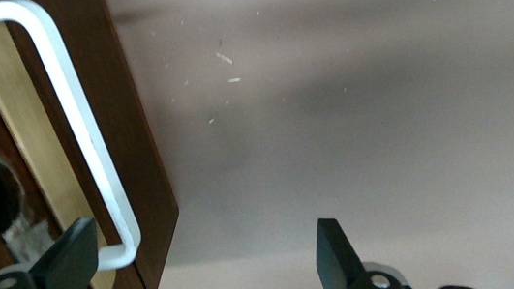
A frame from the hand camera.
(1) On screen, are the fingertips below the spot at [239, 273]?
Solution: No.
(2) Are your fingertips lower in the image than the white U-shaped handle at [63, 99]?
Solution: Yes.
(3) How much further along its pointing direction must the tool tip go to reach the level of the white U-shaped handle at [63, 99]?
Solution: 2.7 cm.
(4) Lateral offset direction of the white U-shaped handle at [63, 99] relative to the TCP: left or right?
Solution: I'm going with left.
